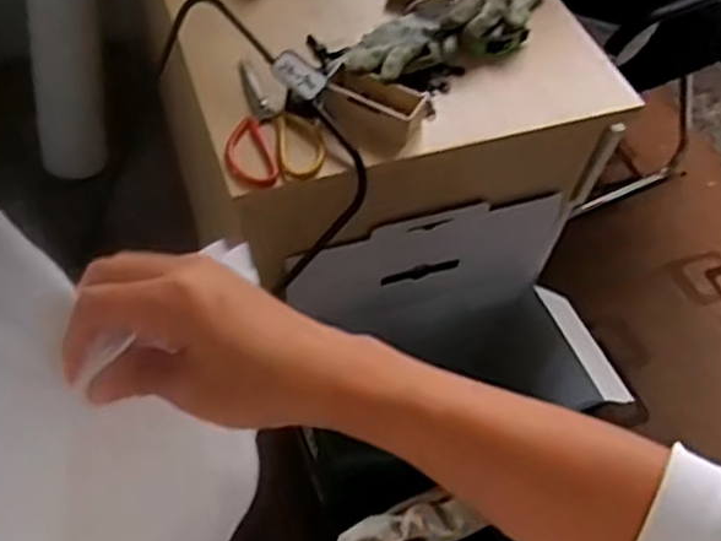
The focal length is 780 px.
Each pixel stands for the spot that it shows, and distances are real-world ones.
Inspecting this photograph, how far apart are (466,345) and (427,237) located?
0.704 ft

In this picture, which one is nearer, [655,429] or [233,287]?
[233,287]

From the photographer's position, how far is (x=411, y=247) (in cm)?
102.4

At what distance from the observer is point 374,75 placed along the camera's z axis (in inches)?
33.13

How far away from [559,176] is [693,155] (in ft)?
3.389

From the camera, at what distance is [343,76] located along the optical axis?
0.845 m

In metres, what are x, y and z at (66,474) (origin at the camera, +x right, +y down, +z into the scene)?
(-0.124, 0.085, 0.322)

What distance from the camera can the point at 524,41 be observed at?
0.958 meters

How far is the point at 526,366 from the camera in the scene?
3.799ft

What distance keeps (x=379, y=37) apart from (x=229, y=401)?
2.326 ft

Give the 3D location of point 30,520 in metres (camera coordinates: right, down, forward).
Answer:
(-0.138, 0.104, 0.318)

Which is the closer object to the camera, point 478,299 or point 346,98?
point 346,98

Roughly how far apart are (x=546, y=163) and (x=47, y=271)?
0.765 metres

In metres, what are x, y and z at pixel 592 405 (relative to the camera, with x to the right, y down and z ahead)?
(0.309, 0.179, 1.108)

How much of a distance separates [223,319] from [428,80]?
672 millimetres

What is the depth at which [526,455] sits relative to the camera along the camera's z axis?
1.072 feet

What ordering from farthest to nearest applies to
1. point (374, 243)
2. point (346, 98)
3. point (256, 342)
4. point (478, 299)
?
point (478, 299) > point (374, 243) > point (346, 98) > point (256, 342)

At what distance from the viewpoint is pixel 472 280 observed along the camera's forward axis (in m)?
1.087

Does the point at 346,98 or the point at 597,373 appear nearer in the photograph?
the point at 346,98

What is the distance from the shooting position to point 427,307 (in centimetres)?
109.7

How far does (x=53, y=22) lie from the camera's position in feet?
4.833

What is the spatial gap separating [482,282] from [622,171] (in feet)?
2.943

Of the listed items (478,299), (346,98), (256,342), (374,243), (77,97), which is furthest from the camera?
(77,97)
